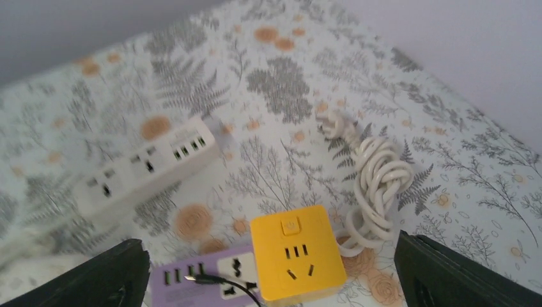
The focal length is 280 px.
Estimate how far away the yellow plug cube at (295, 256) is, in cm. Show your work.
Actual span ≈ 5.8 cm
Edges: (256, 265), (336, 247)
Span in pixels = √((336 - 256)² + (265 - 247)²) = 82 px
Depth = focal length · actual span / span in pixels = 280 · 5.8 / 82 = 19.8 cm
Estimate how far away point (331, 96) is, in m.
0.38
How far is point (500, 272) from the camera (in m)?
0.26
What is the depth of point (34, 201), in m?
0.32
